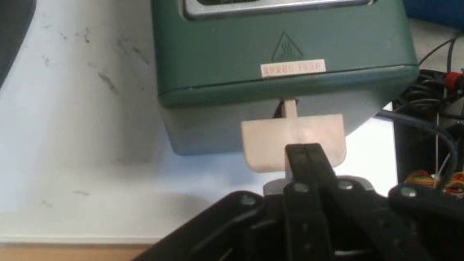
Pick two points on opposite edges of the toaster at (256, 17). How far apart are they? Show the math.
Physical span ~ 12.1 cm
Edges: (153, 26), (403, 6)
Span in the image = sqrt((403 - 153)**2 + (26 - 6)**2) = 251 px
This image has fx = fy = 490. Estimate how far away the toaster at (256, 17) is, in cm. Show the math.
Distance = focal length * physical span / span in the image = 490 * 12.1 / 251 = 23.6 cm
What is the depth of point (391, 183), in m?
0.371
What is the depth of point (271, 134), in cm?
23.4
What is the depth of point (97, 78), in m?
0.387
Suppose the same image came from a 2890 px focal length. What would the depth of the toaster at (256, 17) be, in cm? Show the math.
Distance = focal length * physical span / span in the image = 2890 * 12.1 / 251 = 139.3 cm
